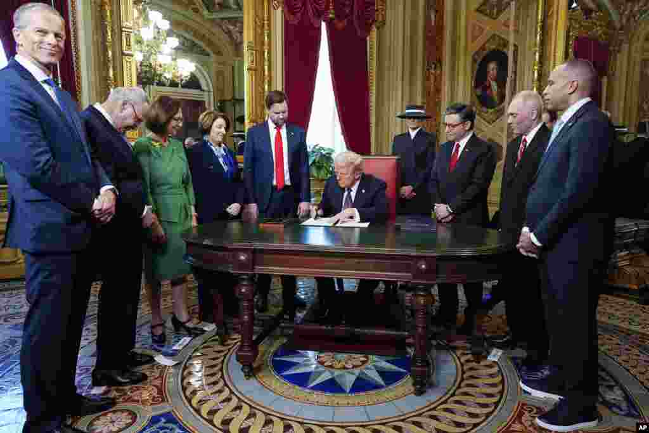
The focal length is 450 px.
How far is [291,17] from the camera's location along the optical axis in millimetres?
6574

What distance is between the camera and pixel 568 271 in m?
2.21

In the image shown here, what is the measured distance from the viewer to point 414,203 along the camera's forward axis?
17.1 ft

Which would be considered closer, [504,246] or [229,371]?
[504,246]

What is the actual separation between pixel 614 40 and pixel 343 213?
5.78m

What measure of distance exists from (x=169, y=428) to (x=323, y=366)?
3.46 ft

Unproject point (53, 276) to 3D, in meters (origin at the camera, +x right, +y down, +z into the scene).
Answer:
(-1.23, 0.27, 2.07)

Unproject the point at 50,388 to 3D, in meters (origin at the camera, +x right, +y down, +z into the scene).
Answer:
(-1.28, 0.80, 2.12)

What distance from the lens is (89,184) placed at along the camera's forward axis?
7.09ft

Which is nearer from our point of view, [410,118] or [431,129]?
[410,118]

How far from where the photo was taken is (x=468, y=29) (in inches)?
294

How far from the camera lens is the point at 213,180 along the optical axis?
148 inches

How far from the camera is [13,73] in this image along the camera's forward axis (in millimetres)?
1947

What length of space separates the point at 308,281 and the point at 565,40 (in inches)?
188

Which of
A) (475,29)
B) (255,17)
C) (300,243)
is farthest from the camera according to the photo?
(475,29)

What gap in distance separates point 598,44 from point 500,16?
1478 mm

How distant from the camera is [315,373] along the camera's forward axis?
2.92m

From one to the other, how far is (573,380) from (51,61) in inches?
115

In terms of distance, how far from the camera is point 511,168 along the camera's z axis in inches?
122

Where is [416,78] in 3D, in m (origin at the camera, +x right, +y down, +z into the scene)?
(1.54, -2.29, 7.59)

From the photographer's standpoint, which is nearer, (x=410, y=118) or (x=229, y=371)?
(x=229, y=371)

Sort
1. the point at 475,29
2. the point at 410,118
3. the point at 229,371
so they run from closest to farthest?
the point at 229,371 → the point at 410,118 → the point at 475,29

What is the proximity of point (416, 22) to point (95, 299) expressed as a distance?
6.32 m
